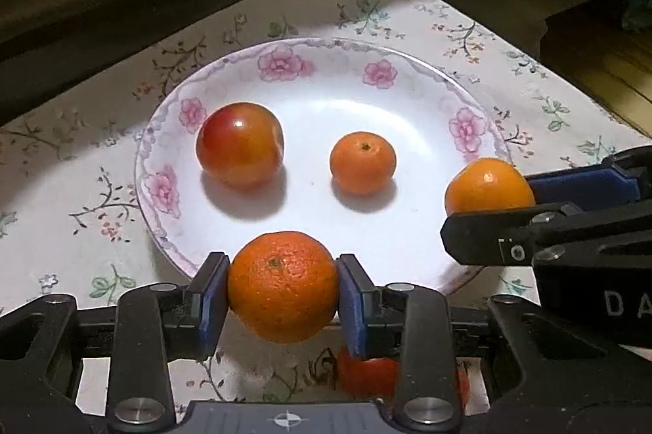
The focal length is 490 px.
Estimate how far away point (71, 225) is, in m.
0.238
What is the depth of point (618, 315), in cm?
7.7
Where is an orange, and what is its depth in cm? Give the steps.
Position in the image: (283, 287)
Opposite edges: (282, 231), (282, 343)
Size in pixels = 343 - 231 = 112 px
Physical size ≈ 3.3 cm
Depth = focal length × physical size / size in pixels = 490 × 3.3 / 112 = 14.4 cm
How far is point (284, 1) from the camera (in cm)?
33.9
